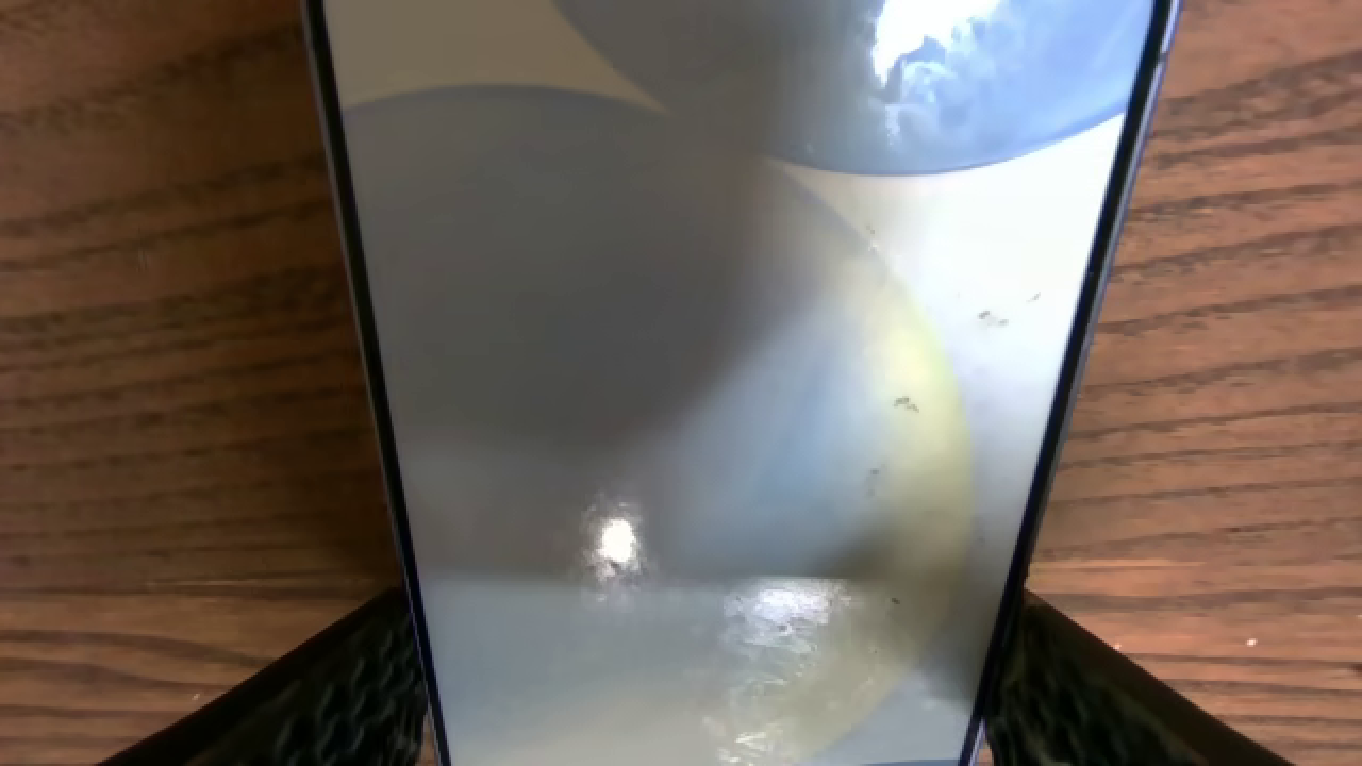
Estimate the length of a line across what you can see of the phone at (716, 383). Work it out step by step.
Actual size: about 7.4 cm
Opposite edges: (369, 383), (1075, 383)
Size in the image = 1075 - 369 = 706 px
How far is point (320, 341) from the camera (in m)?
0.080
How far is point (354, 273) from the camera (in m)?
0.069
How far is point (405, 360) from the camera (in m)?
0.072
